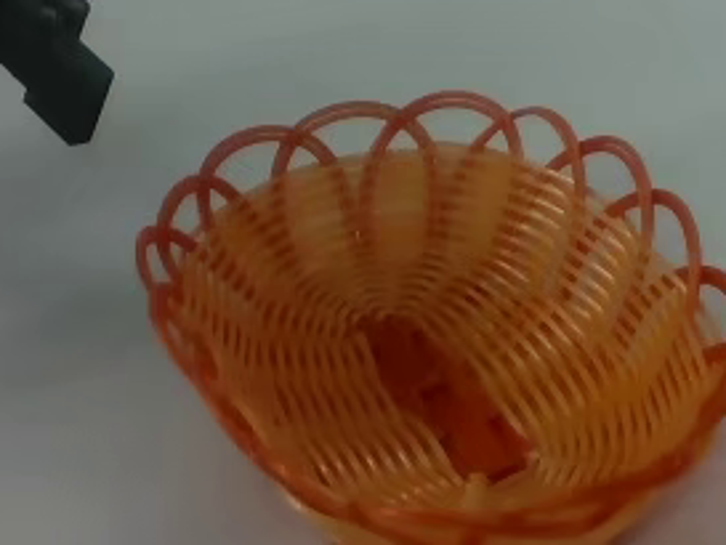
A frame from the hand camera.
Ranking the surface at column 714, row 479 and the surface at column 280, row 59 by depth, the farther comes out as the surface at column 280, row 59.
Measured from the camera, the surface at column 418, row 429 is 37.4 centimeters away.
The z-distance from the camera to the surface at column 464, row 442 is 36.8 centimeters.
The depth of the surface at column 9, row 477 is 39.4 centimeters.
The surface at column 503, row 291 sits 41.2 centimeters from the camera.
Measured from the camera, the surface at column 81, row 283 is 46.9 centimeters away.
